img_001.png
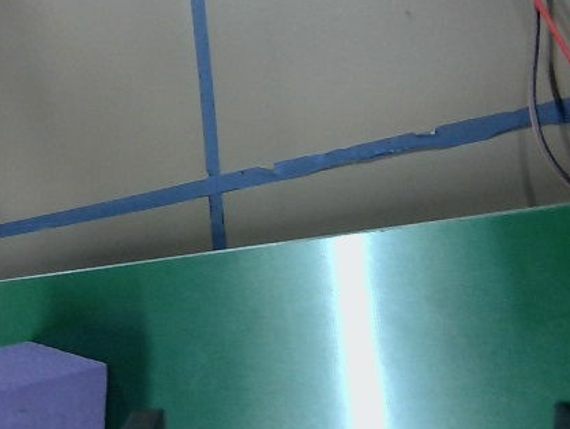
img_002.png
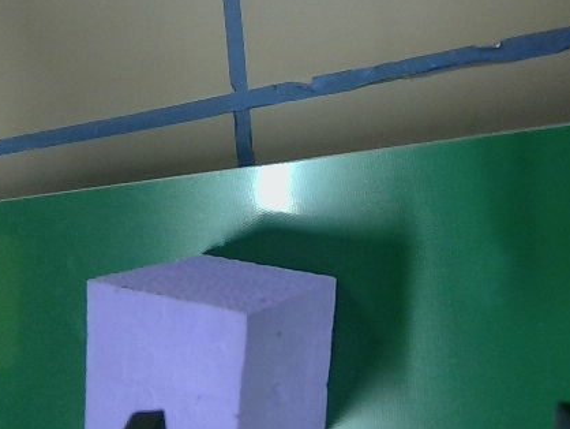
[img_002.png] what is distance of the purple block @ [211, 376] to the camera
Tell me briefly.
The purple block @ [211, 376] is at a depth of 19.3 centimeters.
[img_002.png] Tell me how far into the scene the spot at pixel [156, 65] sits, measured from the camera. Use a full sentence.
The estimated depth of the spot at pixel [156, 65] from the camera is 35.4 centimeters.
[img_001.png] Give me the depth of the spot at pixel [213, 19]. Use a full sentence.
The camera is separated from the spot at pixel [213, 19] by 35.6 centimeters.
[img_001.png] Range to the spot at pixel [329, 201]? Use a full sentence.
The camera sees the spot at pixel [329, 201] at a depth of 30.8 centimeters.
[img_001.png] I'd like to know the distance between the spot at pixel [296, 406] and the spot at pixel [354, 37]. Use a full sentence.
The direct distance between the spot at pixel [296, 406] and the spot at pixel [354, 37] works out to 17.2 centimeters.
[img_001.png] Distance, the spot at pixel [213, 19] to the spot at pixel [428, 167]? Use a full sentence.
The Euclidean distance from the spot at pixel [213, 19] to the spot at pixel [428, 167] measures 15.8 centimeters.
